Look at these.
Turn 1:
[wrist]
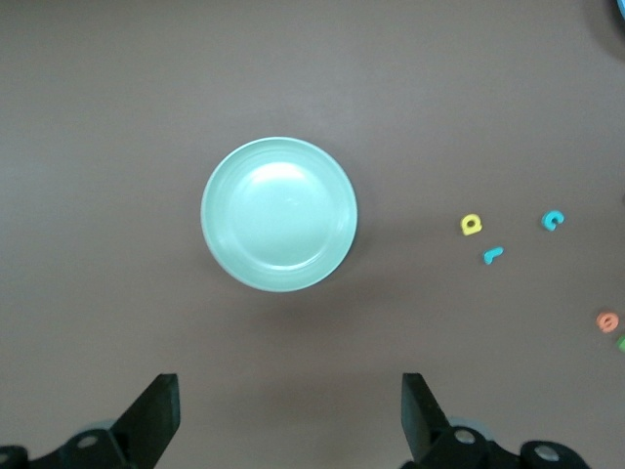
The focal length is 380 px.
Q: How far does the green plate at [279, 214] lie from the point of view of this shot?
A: 50.2 centimeters
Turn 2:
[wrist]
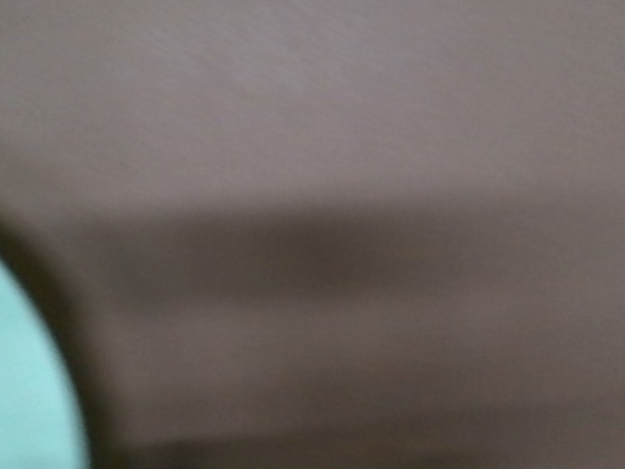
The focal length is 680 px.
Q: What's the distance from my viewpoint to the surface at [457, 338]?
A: 21.5 centimeters
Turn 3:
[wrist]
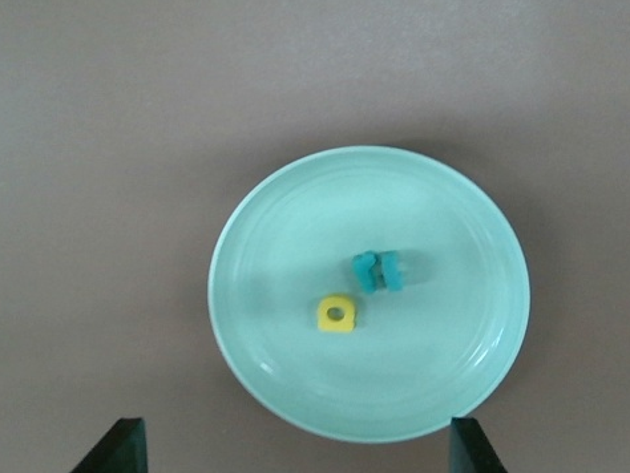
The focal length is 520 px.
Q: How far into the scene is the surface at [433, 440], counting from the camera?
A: 36.8 centimeters
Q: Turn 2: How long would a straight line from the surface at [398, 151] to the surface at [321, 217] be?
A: 3.1 centimeters
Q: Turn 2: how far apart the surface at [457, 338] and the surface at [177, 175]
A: 10.1 centimeters
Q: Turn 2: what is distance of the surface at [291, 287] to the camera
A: 21.2 centimeters
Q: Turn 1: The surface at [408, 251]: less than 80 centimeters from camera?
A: Yes
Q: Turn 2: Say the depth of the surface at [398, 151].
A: 20.8 centimeters
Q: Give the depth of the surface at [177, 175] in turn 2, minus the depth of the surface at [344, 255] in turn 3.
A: -12.6 centimeters
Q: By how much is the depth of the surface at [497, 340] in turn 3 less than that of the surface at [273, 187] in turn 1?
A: 17.3 centimeters
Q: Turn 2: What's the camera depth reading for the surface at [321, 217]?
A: 21.0 centimeters
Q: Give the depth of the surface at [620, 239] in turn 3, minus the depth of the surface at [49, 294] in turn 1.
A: -21.6 centimeters
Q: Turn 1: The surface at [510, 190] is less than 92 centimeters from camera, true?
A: Yes
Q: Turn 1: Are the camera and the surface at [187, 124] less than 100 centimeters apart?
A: Yes
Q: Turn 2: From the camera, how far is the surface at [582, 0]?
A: 20.4 centimeters
